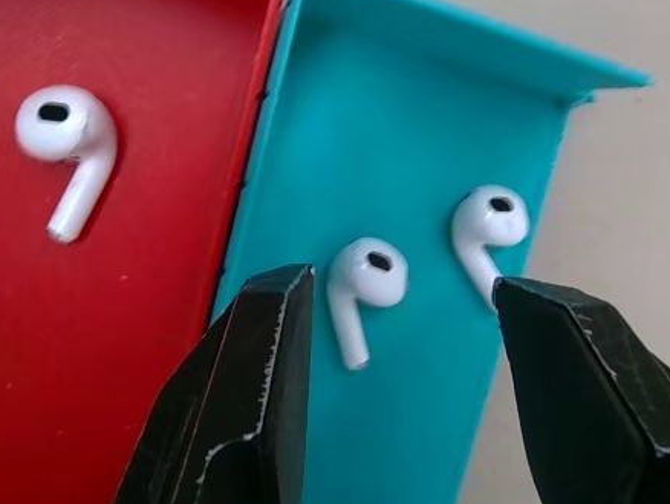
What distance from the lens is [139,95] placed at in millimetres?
130

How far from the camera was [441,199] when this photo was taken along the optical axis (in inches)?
5.52

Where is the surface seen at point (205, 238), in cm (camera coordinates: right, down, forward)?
(-2.9, -0.3, 13.7)

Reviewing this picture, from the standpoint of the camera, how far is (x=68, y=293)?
136 millimetres

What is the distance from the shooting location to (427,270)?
14.2 cm

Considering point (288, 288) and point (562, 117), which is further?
point (562, 117)

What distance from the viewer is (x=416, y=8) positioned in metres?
0.107

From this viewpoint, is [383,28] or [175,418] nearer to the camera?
[175,418]

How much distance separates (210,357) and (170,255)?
0.068 m

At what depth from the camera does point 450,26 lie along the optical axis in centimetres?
11.2

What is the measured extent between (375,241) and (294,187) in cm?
2.1

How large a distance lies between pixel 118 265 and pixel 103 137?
2.8cm

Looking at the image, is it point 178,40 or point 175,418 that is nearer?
point 175,418

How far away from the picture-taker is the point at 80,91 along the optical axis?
0.123m

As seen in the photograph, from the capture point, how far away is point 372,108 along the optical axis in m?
0.134

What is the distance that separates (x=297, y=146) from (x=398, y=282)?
37 millimetres

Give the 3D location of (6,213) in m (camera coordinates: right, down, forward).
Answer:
(-0.070, -0.008, 0.132)

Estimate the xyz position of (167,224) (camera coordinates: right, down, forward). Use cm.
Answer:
(-3.7, -0.6, 13.6)

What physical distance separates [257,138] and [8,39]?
0.198 ft

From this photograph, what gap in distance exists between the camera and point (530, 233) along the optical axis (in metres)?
0.142

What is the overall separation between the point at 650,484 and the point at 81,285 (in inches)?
4.61
